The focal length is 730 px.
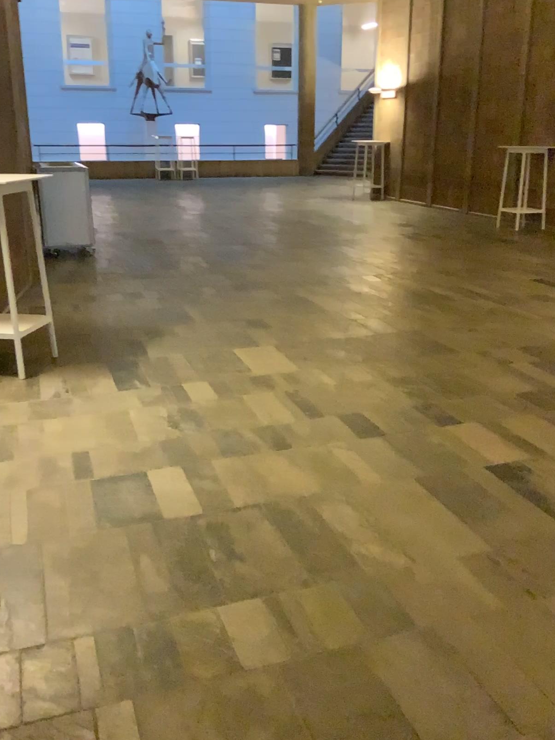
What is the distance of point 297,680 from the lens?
2.08 meters

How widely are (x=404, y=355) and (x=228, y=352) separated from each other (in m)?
1.16

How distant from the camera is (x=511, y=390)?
427 cm

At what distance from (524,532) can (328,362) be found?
6.82 ft

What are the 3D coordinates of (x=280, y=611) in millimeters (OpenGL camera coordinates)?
(9, -771, -2358)

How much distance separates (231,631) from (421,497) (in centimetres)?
113

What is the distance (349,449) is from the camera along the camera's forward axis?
3513 mm

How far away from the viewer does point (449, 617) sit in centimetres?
233

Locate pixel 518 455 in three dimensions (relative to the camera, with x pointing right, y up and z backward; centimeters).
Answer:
(113, -41, -346)

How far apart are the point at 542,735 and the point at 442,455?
1636mm

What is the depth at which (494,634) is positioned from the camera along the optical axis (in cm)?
225

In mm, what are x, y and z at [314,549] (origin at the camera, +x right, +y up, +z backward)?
(137, -656, -2698)

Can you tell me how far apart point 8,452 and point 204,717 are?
1.93 metres

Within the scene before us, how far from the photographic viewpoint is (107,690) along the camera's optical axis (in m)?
2.03

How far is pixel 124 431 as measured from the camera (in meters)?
3.69

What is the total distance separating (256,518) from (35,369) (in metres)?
2.26

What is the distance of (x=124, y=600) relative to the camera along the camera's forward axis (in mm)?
2398

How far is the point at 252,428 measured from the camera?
12.3ft
